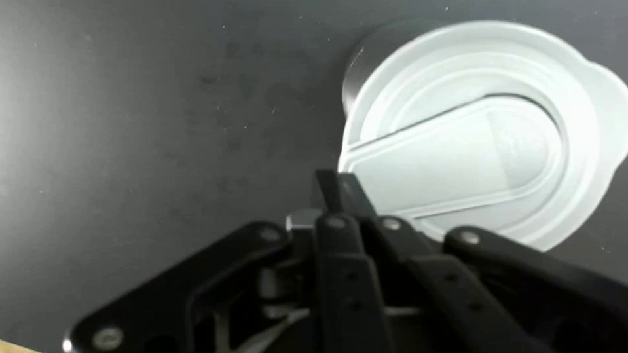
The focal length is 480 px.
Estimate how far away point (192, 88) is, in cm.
42.9
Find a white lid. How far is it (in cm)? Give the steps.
Pixel: (491, 129)
Opposite edges: (368, 79), (605, 189)
Apparent size = √((605 − 368)² + (189 − 79)²) = 261 px
True size ≈ 8.5 cm
Depth = focal length × true size ÷ apparent size = 480 × 8.5 ÷ 261 = 15.6 cm
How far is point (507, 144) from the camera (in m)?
0.157
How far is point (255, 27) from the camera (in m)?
0.404
